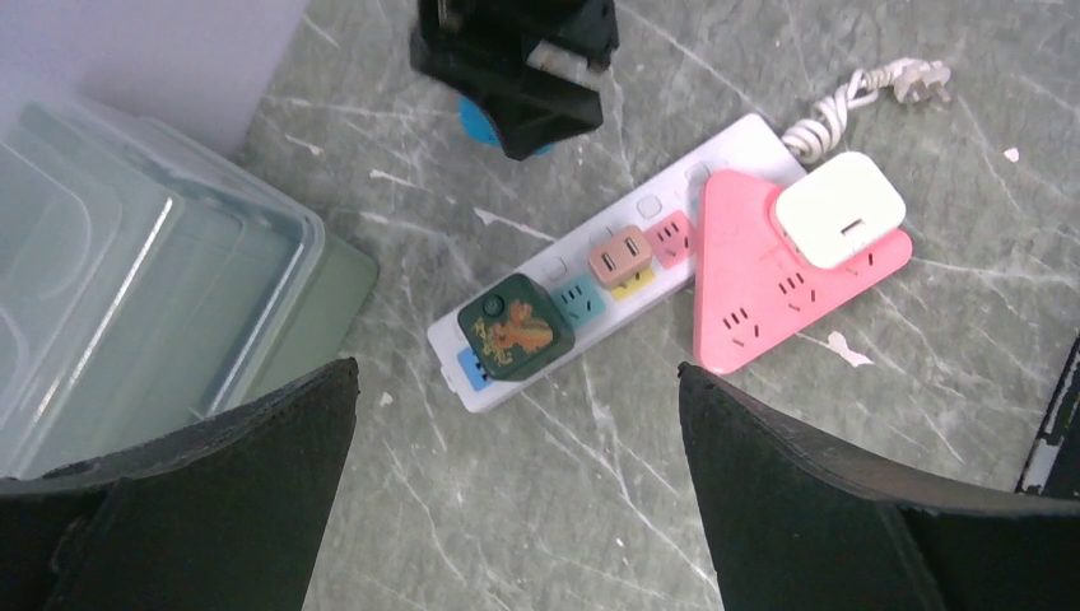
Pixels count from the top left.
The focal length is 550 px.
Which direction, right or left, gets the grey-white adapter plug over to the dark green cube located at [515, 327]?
left
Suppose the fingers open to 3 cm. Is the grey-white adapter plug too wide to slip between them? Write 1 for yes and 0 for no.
1
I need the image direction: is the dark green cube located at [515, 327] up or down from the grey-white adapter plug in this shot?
down
